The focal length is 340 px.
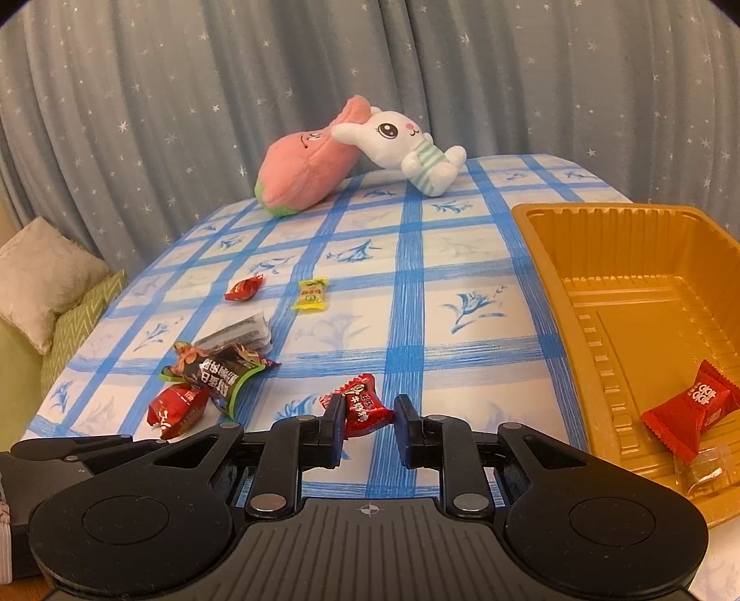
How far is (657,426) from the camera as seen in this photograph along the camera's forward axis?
14.0cm

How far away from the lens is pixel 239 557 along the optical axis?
4.2 centimetres

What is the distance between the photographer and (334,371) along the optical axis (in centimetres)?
25.4

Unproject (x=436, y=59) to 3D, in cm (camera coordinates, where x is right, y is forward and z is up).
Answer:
(13.9, 55.0, 52.9)

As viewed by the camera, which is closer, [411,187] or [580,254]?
[580,254]

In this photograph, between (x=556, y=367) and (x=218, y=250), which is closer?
(x=556, y=367)

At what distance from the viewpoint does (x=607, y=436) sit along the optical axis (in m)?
0.101

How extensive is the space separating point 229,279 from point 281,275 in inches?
3.10

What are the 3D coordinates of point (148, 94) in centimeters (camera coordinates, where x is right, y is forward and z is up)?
(-56.5, 61.2, 58.0)

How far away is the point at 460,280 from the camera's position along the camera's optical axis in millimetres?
308

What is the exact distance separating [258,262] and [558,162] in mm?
567

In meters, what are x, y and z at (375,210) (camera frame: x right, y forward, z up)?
(0.011, 0.492, 0.161)

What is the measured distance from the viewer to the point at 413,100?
606 mm

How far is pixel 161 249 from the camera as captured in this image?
900 mm

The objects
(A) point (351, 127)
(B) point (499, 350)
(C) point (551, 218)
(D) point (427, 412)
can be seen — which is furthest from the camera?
(A) point (351, 127)

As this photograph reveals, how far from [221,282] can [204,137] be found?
535mm

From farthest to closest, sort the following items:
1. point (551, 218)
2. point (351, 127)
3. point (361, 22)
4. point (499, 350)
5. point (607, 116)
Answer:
point (607, 116)
point (361, 22)
point (351, 127)
point (551, 218)
point (499, 350)

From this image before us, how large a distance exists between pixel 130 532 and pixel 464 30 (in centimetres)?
75.1

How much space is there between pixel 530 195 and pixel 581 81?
427 mm

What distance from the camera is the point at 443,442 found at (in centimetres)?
8.1

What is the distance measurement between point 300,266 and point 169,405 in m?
0.222

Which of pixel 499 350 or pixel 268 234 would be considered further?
pixel 268 234

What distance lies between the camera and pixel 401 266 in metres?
0.345
